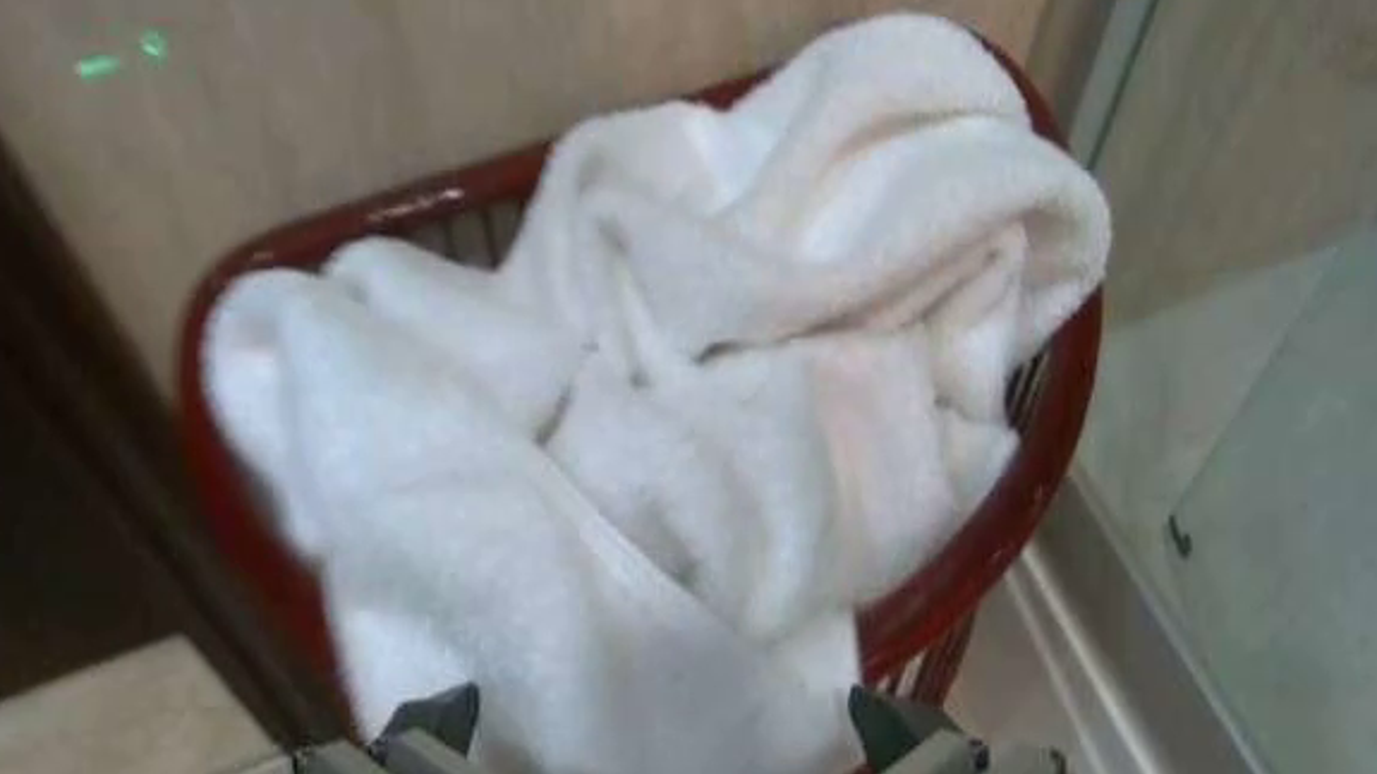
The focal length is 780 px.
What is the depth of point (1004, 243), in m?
0.29
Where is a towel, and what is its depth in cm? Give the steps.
Position in the image: (604, 480)
Edge pixels: (331, 624), (1100, 274)
Size in the image = √((1100 - 331)² + (624 - 274)²) = 845 px
True size ≈ 30.1 cm
Distance = focal length × true size / size in the image = 780 × 30.1 / 845 = 27.8 cm
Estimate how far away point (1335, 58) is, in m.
0.33
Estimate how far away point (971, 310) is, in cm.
29.9
